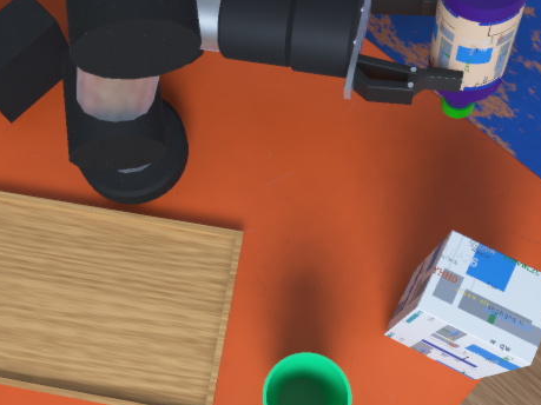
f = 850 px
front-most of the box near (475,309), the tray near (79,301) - the box
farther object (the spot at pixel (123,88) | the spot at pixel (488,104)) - the spot at pixel (488,104)
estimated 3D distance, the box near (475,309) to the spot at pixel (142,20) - 32.7 cm
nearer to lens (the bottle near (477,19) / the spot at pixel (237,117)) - the bottle near (477,19)
